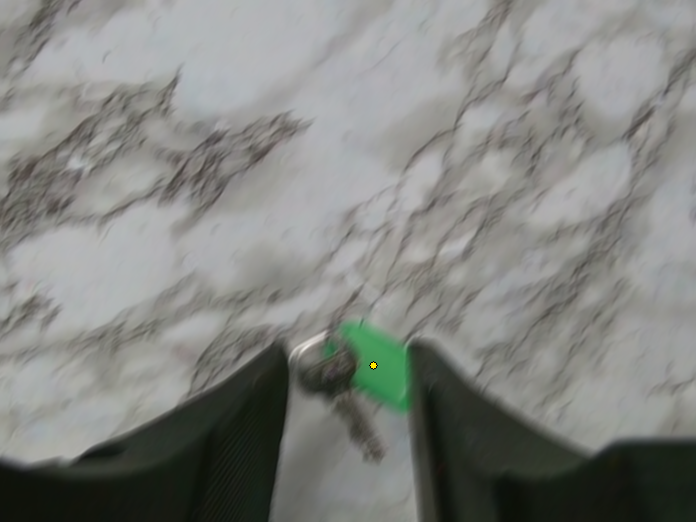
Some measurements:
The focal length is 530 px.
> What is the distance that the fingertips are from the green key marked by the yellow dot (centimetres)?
6.0
